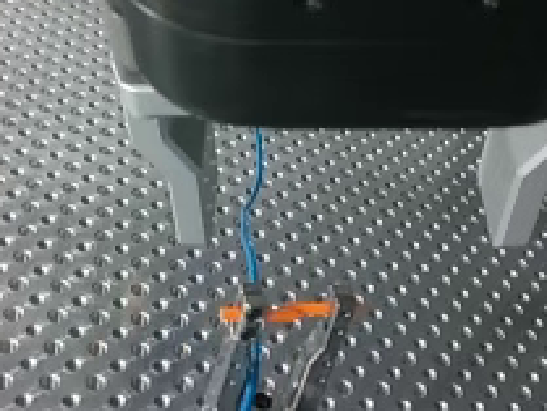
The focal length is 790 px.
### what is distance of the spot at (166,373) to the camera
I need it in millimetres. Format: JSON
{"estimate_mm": 381}

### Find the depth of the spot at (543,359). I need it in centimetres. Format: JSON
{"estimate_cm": 44.3}

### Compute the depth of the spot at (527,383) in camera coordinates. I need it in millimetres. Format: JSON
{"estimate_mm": 424}

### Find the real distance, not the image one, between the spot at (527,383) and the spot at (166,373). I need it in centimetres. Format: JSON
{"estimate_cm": 19.2}

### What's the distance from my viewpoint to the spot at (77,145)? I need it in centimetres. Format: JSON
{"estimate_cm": 50.3}

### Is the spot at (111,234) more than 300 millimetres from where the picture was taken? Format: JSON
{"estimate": true}

